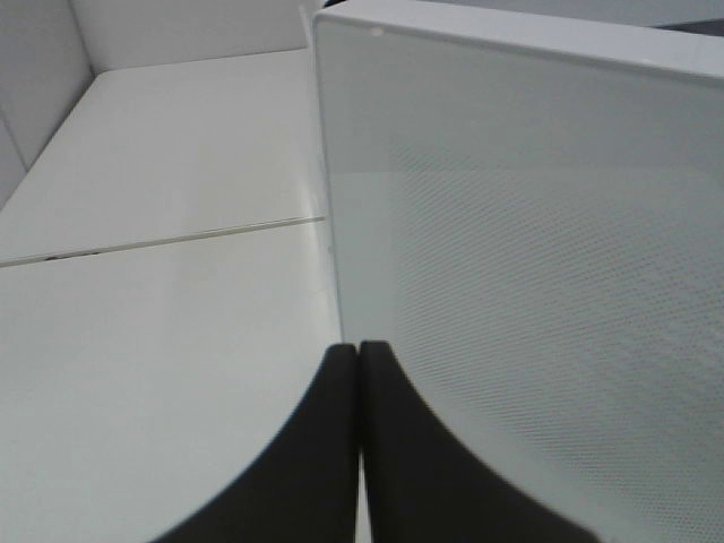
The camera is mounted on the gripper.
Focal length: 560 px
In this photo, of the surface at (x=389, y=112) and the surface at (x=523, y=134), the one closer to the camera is the surface at (x=523, y=134).
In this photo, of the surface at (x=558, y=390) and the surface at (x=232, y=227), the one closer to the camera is the surface at (x=558, y=390).
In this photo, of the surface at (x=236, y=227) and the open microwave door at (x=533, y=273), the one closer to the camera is the open microwave door at (x=533, y=273).
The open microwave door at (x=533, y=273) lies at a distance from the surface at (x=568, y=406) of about 6cm.
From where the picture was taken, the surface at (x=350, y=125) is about 24cm away.
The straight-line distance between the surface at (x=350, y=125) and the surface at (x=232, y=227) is 38cm.
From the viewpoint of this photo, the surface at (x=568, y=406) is 23cm away.
